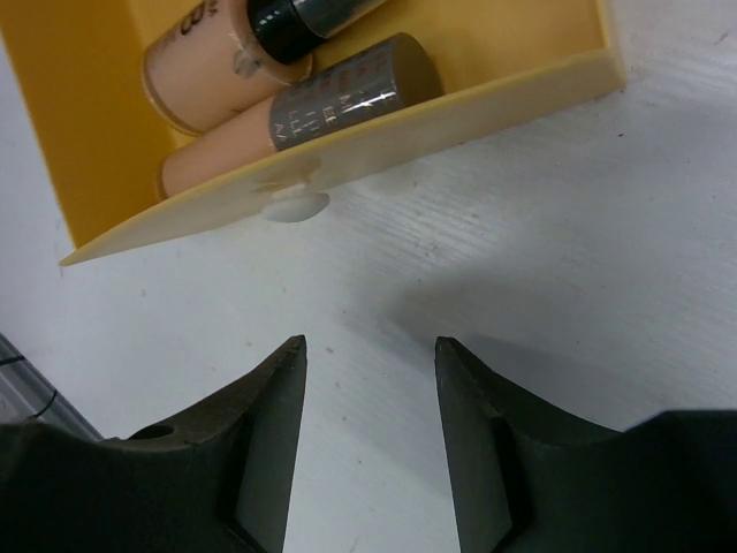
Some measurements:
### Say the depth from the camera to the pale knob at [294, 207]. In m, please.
0.141 m

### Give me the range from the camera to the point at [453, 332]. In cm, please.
15.9 cm

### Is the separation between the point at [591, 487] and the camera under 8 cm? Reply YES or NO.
YES

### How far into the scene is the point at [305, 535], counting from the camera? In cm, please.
22.9 cm

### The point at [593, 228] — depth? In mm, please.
127 mm

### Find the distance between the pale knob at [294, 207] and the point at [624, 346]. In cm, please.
10.6 cm

